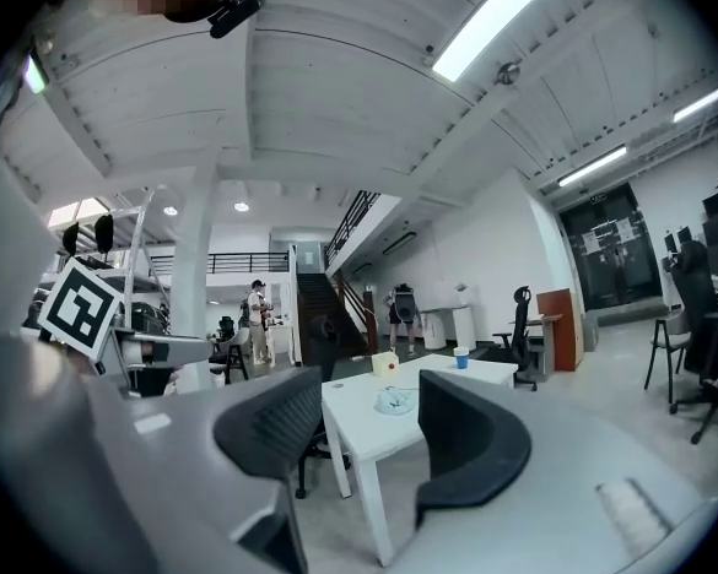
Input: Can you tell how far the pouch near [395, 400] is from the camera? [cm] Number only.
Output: 54.4
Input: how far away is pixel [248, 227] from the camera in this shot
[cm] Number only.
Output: 571.9
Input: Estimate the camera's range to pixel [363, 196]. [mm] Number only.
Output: 3905
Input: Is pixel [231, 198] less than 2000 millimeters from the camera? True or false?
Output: False
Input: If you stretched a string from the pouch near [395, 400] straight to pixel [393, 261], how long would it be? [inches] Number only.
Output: 177.8
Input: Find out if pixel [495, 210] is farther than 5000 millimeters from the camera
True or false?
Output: False
